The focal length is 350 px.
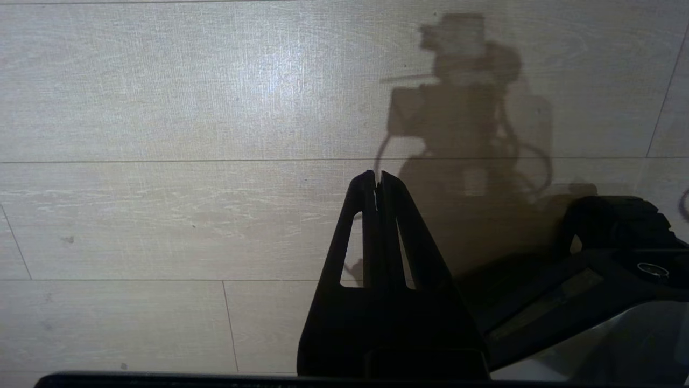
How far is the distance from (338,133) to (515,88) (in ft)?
0.765

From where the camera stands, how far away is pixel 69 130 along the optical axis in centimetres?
47.1

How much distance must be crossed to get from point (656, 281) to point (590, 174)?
23.6cm

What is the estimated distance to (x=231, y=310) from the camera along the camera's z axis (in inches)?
22.59

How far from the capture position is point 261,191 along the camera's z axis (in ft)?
1.635

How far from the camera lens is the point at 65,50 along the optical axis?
17.11 inches

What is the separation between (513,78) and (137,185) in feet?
1.744

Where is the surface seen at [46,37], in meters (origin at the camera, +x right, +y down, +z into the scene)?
(-0.374, -0.196, 0.430)

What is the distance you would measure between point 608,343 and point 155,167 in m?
0.549

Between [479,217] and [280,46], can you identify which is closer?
[280,46]

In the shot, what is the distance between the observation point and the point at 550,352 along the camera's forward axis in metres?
0.295

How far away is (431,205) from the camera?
504 millimetres

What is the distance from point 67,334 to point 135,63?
49.3 centimetres

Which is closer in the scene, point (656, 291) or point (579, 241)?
point (656, 291)

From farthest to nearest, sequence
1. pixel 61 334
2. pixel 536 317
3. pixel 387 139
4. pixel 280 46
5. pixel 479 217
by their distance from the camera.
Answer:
1. pixel 61 334
2. pixel 479 217
3. pixel 387 139
4. pixel 280 46
5. pixel 536 317

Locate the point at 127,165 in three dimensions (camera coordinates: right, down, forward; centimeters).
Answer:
(-30.8, -4.3, 48.8)

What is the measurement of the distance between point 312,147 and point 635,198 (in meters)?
0.443

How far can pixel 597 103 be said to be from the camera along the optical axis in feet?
1.481

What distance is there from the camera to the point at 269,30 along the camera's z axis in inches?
16.68

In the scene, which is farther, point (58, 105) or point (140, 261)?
point (140, 261)

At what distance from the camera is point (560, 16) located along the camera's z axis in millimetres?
416

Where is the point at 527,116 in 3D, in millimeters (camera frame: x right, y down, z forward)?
(237, -104, 458)

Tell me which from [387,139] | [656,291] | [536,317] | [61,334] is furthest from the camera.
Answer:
[61,334]
